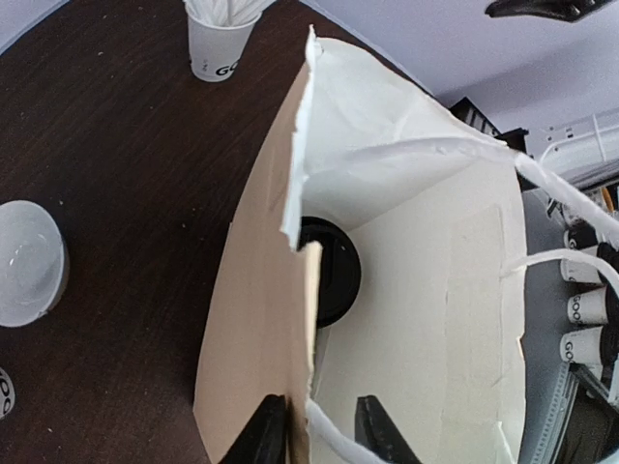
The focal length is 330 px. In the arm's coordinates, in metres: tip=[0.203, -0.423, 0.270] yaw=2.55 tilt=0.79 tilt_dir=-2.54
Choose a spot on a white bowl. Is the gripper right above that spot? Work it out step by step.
White bowl: at (33, 253)
Going straight down, the gripper lands at: (235, 356)
Gap right in the picture ≈ -0.232 m
Gap up in the picture ≈ 0.080 m
Picture right, in the arm's axes = (cos(yaw), sin(yaw)) = (cos(2.55), sin(2.55)) = (-0.830, 0.558)
Picture up, in the arm's axes = (-sin(yaw), cos(yaw)) = (-0.558, -0.830)
Move = gap right × picture right + gap up × picture up = -0.232 × (-0.830, 0.558) + 0.080 × (-0.558, -0.830) = (0.148, -0.196) m
New position = tip + move = (0.203, -0.423) + (0.148, -0.196) = (0.351, -0.619) m
Distance to move = √(0.148² + (-0.196)²) = 0.246 m
Lined up (within 0.02 m)? 0.246 ≥ 0.02, so no
